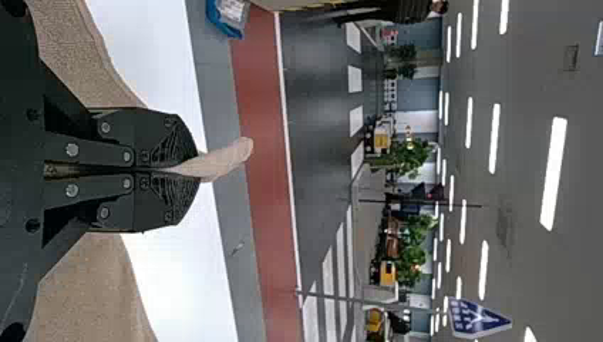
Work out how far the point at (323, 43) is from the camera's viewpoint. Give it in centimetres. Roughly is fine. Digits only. 454
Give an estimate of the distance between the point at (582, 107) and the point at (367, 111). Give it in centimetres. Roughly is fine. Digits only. 645
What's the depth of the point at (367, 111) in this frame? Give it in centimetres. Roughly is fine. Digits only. 918
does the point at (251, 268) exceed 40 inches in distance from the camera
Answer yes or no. yes
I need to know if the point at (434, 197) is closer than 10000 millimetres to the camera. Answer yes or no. yes
